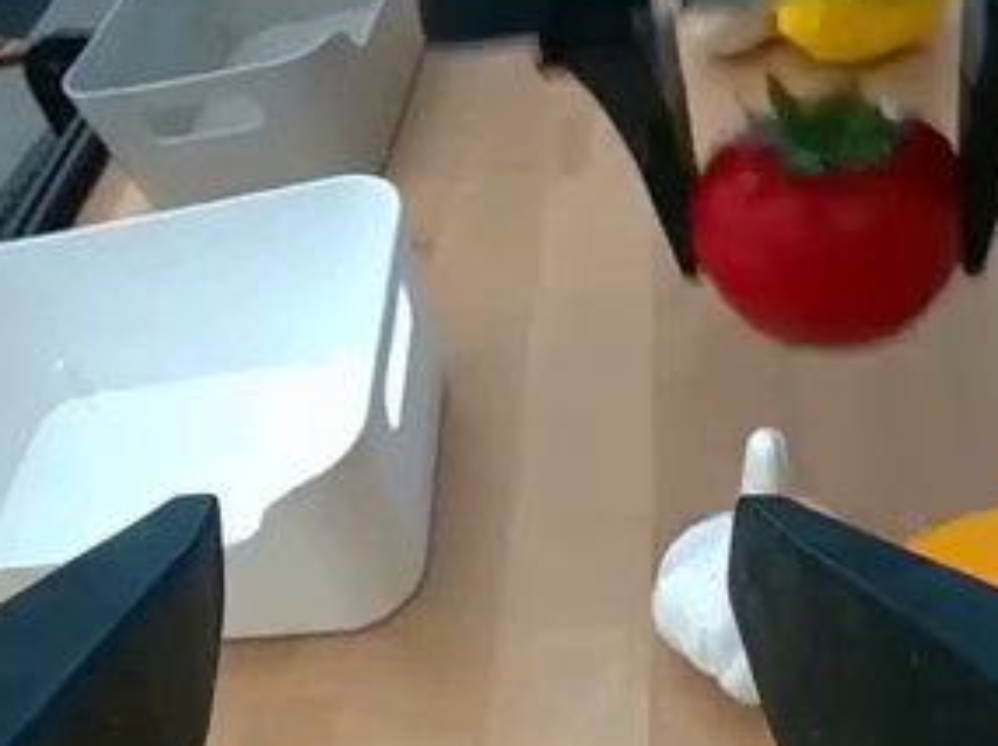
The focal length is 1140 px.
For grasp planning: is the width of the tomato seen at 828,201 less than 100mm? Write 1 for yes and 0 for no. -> 1
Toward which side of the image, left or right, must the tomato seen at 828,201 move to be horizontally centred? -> left
